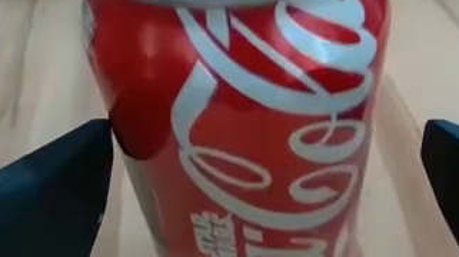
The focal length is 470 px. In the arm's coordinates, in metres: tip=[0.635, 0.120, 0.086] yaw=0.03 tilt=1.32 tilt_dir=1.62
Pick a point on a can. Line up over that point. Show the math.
Can: pixel (236, 83)
Going straight down, the gripper lands at: (281, 141)
Offset right in the image: about -0.008 m
Offset up in the image: about -0.019 m (measured parallel to the ground, though from here the point appears above the landing spot)
Image right, in the arm's axes = (cos(yaw), sin(yaw)) = (cos(0.03), sin(0.03)) = (1.000, 0.030)
Image up, in the arm's axes = (-sin(yaw), cos(yaw)) = (-0.030, 1.000)
Move = offset right * image right + offset up * image up = -0.008 * (1.000, 0.030) + (-0.019) * (-0.030, 1.000) = (-0.007, -0.019) m
Goal = tip + move = (0.635, 0.120) + (-0.007, -0.019) = (0.628, 0.101) m
Length of the move = sqrt((-0.007)^2 + (-0.019)^2) = 0.02025 m
Lined up to begin with (within 0.02 m)? 0.02025 >= 0.02, so no
